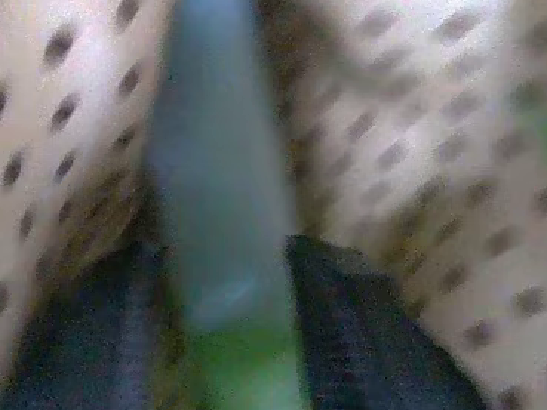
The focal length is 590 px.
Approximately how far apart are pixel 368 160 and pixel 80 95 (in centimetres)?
6.8

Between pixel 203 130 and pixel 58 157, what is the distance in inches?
1.14

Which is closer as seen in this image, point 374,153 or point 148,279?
point 148,279

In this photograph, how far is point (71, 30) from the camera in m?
0.066

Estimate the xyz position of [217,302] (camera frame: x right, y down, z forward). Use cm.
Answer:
(-1.0, 1.7, 10.1)

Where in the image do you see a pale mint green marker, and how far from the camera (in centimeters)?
(224, 225), 10.0 centimeters

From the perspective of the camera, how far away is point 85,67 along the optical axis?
72mm

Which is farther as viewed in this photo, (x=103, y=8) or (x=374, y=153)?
(x=374, y=153)

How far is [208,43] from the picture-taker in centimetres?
9.2

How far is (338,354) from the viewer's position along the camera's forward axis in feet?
0.238

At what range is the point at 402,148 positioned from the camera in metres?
0.121

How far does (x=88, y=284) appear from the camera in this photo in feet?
0.252

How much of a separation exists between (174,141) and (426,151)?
0.052 meters

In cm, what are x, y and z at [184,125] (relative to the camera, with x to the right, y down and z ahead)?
(-1.5, -1.3, 9.5)

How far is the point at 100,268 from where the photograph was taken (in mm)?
86

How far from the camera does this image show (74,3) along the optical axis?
0.214 ft

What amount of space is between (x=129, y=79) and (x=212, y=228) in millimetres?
29
